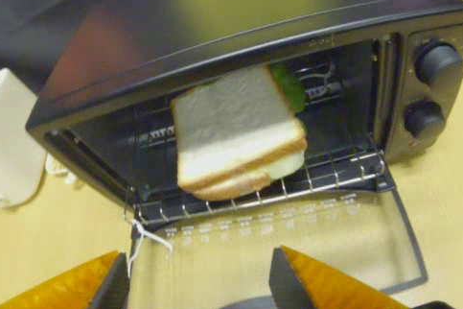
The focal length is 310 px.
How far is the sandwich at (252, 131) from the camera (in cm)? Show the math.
Actual span ≈ 9.7 cm
Edge pixels: (177, 139), (304, 127)
Span in the image = √((304 - 177)² + (139 - 127)²) = 128 px
Distance = focal length · actual span / span in the image = 310 · 9.7 / 128 = 23.5 cm
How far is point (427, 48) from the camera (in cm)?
16.5
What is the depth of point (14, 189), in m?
0.431
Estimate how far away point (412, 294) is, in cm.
19.8
